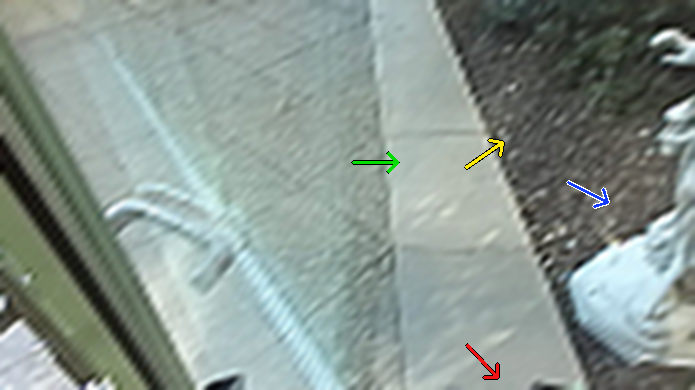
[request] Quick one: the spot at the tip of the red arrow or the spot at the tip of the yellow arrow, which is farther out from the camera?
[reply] the spot at the tip of the yellow arrow
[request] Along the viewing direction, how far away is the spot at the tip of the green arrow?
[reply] approx. 1.71 m
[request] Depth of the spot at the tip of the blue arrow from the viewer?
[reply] approx. 1.56 m
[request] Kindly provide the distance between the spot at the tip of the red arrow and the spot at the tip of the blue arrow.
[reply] approx. 0.77 m
